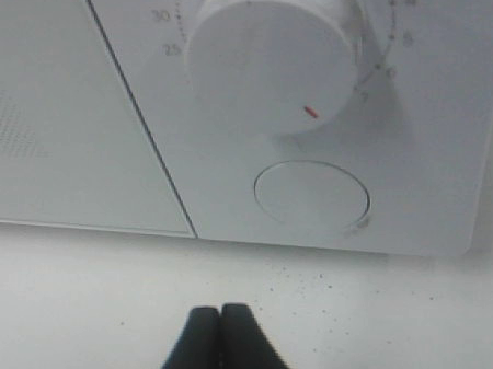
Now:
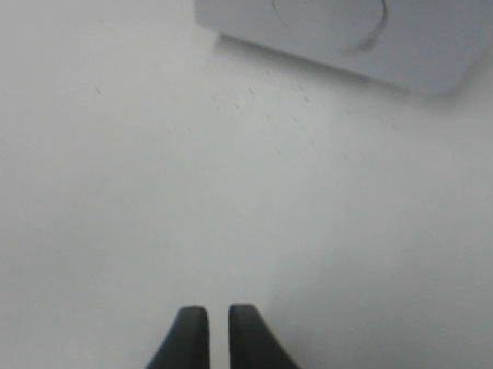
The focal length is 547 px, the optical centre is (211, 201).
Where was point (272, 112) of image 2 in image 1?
[295, 306]
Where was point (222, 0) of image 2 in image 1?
[217, 212]
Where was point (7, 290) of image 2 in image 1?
out of view
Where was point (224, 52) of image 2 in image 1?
[237, 256]
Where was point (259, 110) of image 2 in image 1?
[281, 306]
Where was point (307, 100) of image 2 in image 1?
[328, 286]
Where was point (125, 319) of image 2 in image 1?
out of view
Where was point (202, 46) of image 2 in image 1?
[216, 256]
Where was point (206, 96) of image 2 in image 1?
hidden
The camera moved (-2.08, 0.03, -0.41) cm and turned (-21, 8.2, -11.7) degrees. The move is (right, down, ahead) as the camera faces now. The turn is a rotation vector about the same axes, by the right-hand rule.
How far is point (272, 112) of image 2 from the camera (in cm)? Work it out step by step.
Match in image 1: (295, 306)
Lens distortion: small
Corrected for the turn = (295, 306) rotated by (21, -8.2, 11.7) degrees = (213, 111)
Parallax in x = 213 - 272 = -59 px
Pixels from centre = 213 - 211 = 2 px
Depth = (focal length * move right - pixels from centre * move ahead) / parallax = (547 * (-2.08) - 2 * (-0.41)) / (-59) = (-1137.76 - (-0.82)) / (-59) = -1136.94 / (-59) = 19.3 cm
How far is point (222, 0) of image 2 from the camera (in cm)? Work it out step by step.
Match in image 1: (217, 212)
Lens distortion: small
Corrected for the turn = (217, 212) rotated by (21, -8.2, 11.7) degrees = (155, -4)
Parallax in x = 155 - 222 = -67 px
Pixels from centre = 155 - 211 = -56 px
Depth = (focal length * move right - pixels from centre * move ahead) / parallax = (547 * (-2.08) - (-56) * (-0.41)) / (-67) = (-1137.76 - 22.96) / (-67) = -1160.72 / (-67) = 17.3 cm
